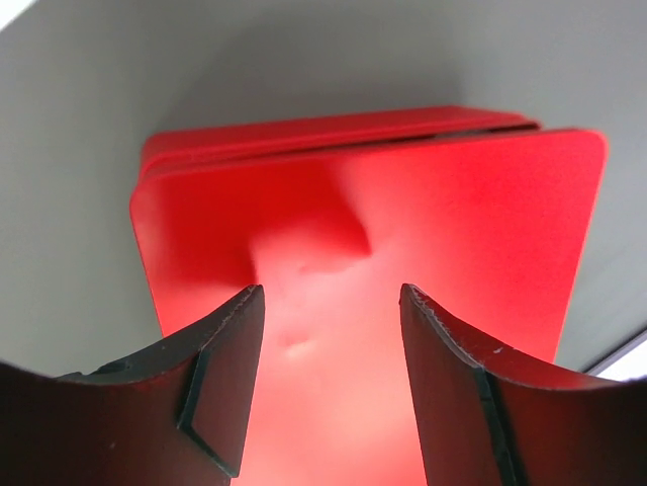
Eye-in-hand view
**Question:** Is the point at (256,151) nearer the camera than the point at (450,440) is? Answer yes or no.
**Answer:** No

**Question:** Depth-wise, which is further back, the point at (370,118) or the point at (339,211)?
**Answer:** The point at (370,118)

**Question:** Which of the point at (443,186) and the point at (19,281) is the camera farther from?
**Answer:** The point at (19,281)

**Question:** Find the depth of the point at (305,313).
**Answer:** 0.172 meters

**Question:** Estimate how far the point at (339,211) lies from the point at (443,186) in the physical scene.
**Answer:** 0.046 meters

